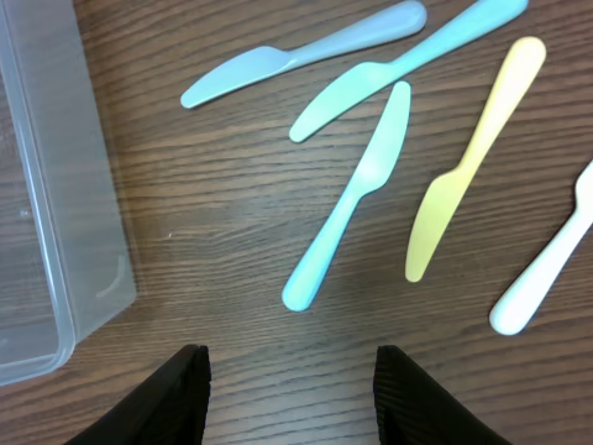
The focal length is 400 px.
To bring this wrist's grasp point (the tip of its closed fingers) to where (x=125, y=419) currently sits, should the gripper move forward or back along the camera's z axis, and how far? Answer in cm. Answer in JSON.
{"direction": "back", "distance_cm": 3.5}

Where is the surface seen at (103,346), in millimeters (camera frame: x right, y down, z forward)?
(-153, 98, 310)

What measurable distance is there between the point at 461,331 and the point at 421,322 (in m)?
0.027

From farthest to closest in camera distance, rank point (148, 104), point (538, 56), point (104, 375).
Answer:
point (104, 375) → point (148, 104) → point (538, 56)

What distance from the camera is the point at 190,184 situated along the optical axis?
292 millimetres

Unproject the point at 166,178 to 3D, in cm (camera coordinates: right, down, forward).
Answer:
(-9.7, -3.3, 29.4)

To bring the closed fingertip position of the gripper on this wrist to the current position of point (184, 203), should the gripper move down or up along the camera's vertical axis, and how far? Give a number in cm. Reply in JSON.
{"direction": "up", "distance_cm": 4.9}

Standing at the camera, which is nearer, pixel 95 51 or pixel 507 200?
pixel 507 200

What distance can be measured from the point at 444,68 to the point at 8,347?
0.359 meters

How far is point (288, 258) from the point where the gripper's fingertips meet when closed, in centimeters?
19.5

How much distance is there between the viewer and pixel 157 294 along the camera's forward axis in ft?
0.990

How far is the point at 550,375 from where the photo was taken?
0.277 metres

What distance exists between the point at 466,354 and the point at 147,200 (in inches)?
10.00

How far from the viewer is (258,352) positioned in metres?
0.297

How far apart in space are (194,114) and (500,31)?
0.214 meters

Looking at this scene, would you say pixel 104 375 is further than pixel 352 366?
Yes

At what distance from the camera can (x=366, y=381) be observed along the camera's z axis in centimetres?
29.0

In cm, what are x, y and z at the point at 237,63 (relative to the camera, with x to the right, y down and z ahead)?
(-4.1, -11.1, 27.9)

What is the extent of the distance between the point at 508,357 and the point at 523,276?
0.191 ft

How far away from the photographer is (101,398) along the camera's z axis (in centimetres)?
31.4

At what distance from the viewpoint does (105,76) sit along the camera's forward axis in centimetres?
29.2

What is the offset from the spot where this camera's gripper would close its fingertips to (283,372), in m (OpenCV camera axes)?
(-0.007, 0.077, 0.201)

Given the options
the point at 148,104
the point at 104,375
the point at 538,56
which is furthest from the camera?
the point at 104,375

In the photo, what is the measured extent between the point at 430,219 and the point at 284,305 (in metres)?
0.119

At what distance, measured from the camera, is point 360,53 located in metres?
0.273

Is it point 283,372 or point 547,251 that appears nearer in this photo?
point 547,251

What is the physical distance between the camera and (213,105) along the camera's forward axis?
11.26 inches
